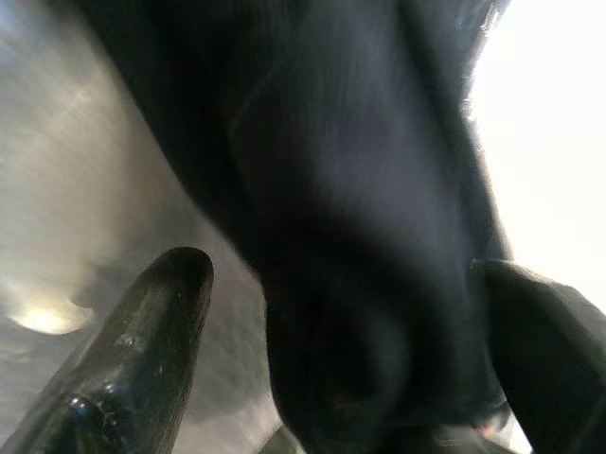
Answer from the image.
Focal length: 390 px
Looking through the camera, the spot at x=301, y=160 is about 6.4 cm away.
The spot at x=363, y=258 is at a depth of 6.8 cm.
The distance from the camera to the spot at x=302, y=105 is 6.3 cm.
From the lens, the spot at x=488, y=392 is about 8.2 cm away.
